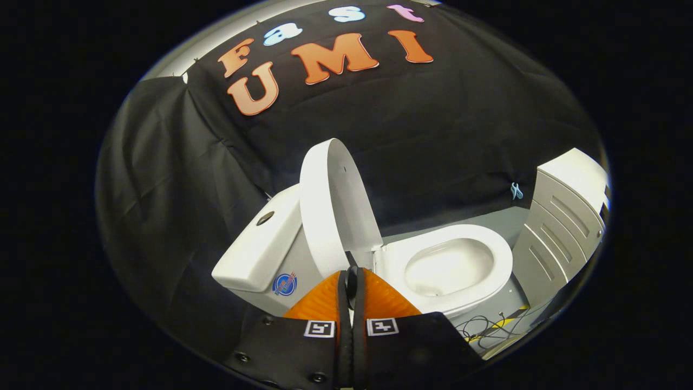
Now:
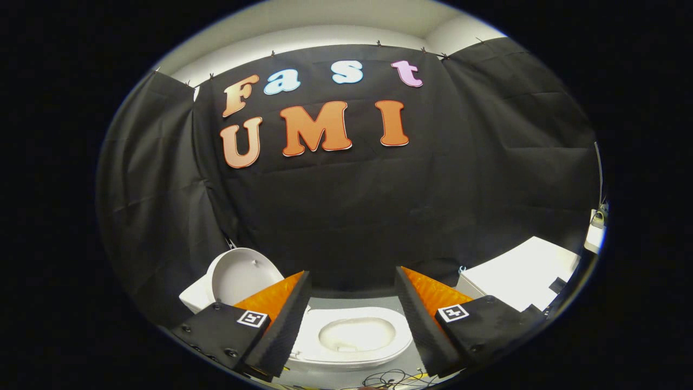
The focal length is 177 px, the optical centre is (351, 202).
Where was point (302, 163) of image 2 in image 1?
[331, 87]
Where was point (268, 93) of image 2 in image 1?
[270, 44]
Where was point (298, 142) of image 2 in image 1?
[319, 70]
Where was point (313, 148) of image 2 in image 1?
[338, 71]
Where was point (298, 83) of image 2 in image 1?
[299, 30]
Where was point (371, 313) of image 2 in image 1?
[455, 228]
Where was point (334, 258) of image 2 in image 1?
[388, 183]
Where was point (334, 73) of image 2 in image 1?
[335, 16]
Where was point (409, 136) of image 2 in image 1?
[432, 55]
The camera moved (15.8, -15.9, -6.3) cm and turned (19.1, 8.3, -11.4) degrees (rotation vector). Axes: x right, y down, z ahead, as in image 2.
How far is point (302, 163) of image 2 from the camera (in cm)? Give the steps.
Match in image 1: (331, 87)
Lens distortion: too large to triangulate
Estimated depth ~ 91.4 cm
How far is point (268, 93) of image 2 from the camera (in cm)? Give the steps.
Match in image 1: (270, 44)
Lens distortion: too large to triangulate
Estimated depth ~ 85.1 cm
